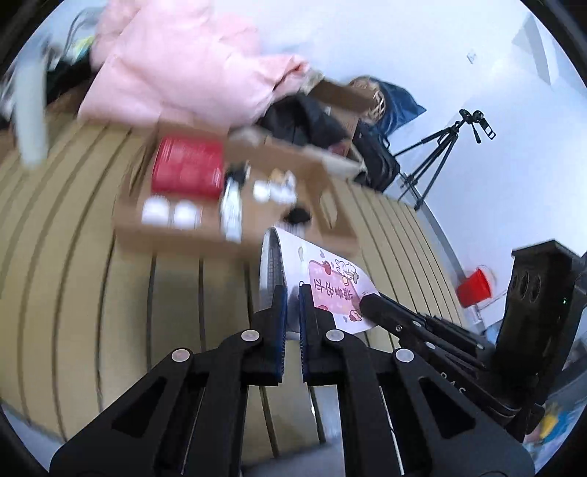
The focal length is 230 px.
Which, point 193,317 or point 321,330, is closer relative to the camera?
point 321,330

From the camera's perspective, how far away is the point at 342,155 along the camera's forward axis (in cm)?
69.4

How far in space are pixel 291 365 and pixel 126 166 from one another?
0.37m

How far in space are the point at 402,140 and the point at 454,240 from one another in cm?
137.4

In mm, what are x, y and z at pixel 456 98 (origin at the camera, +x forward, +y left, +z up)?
(927, -1034, 846)

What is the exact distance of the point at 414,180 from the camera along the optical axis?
1.23 metres

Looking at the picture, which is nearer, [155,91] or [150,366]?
[150,366]

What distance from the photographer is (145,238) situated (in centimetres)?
19.5

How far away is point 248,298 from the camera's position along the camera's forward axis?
0.843 feet

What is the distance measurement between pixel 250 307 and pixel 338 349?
0.20 m

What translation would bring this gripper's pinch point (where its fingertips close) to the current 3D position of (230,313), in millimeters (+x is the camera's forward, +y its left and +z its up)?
(105, 68, -55)

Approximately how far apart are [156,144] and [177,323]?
0.28 metres

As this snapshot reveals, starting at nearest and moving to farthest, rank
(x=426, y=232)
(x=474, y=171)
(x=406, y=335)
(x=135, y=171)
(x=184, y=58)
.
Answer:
(x=406, y=335) < (x=135, y=171) < (x=184, y=58) < (x=426, y=232) < (x=474, y=171)

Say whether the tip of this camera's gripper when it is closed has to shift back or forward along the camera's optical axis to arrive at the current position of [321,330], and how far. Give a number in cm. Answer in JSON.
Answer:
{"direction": "back", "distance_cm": 4.6}

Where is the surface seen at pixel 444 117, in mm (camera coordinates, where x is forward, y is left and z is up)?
(1041, -965, 729)

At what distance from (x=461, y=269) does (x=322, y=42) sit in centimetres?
222.1

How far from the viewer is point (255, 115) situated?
1.368ft

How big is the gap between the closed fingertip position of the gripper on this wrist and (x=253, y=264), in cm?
15.8

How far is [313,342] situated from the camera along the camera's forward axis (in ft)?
0.26

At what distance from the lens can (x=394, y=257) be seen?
466mm

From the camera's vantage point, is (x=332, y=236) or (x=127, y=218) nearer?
(x=127, y=218)

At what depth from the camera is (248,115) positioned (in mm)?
398

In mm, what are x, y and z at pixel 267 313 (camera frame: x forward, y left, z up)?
(104, 11, -38)

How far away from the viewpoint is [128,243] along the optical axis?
7.68 inches

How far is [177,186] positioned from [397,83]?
1.10 metres

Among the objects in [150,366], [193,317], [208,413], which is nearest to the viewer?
[208,413]

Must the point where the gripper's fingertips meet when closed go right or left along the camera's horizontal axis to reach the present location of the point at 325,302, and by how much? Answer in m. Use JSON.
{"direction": "right", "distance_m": 0.024}
